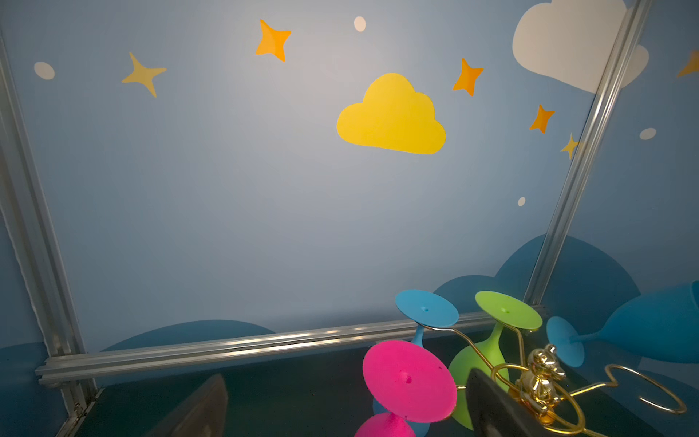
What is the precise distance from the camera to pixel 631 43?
1.935ft

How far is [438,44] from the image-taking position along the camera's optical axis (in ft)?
1.563

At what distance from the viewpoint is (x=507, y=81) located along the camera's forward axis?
0.547m

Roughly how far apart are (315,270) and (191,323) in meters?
0.271

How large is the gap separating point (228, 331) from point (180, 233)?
22.3 centimetres

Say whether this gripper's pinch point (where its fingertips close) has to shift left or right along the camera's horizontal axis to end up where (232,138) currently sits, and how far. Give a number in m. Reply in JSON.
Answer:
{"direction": "left", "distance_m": 0.193}

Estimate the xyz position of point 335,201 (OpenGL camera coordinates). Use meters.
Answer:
(-0.018, 0.080, -0.517)

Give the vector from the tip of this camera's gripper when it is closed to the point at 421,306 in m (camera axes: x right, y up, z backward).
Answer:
(0.091, -0.019, -0.194)

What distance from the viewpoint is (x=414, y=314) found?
271 mm

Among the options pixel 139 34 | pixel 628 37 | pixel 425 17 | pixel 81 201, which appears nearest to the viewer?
pixel 139 34

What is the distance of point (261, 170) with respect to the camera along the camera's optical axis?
45.3 cm

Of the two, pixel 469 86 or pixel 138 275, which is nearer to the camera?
pixel 138 275

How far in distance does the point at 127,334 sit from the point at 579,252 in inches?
44.13

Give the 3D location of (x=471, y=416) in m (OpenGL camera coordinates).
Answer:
(0.045, -0.057, -0.087)

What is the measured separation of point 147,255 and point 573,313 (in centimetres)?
106.8

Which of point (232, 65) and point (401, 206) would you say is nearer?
point (232, 65)

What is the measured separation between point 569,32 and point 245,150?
0.749m

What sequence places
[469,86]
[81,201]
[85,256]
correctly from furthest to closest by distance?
[469,86] > [85,256] > [81,201]

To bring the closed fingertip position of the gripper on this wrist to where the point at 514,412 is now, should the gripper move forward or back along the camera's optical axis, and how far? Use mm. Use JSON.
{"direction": "back", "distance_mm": 23}

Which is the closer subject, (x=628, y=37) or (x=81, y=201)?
(x=81, y=201)

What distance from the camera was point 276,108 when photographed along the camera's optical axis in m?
0.428

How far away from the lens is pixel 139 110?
0.373 m

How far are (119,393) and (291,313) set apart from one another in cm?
33.9

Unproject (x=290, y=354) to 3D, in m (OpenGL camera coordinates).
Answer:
(-0.128, -0.248, -0.586)

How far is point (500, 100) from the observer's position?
557 millimetres

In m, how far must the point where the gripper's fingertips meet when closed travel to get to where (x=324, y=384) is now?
0.494

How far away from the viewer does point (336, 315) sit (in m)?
0.614
